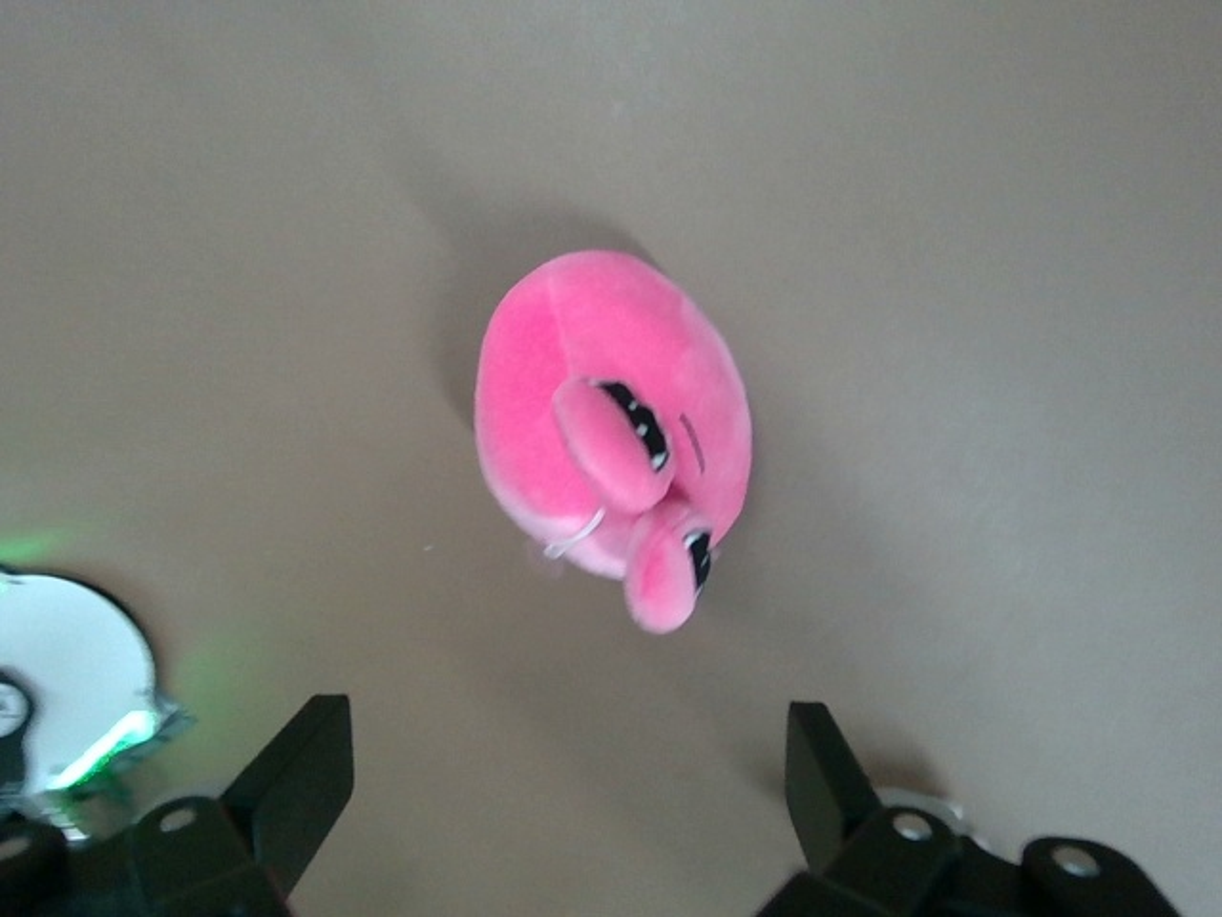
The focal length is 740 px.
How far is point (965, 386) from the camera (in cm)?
47.6
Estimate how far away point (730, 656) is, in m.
0.558
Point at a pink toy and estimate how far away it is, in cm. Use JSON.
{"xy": [613, 419], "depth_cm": 31.5}
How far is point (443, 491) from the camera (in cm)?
52.6
